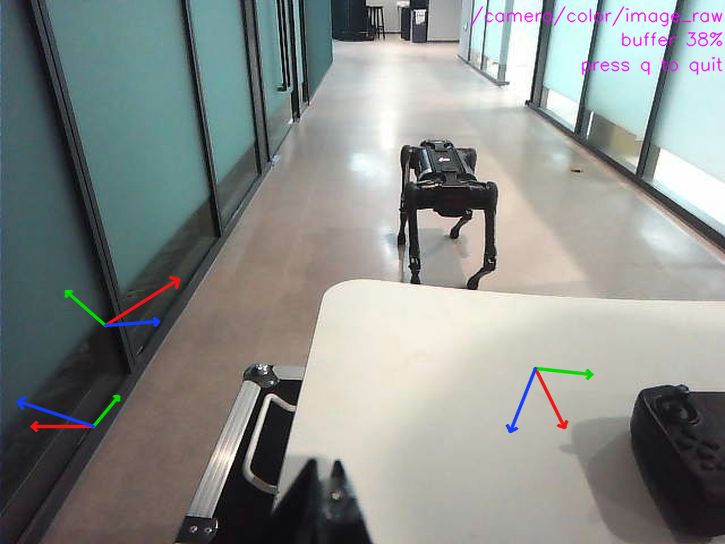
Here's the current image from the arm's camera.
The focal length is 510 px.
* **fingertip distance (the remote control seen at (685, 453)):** 338 mm
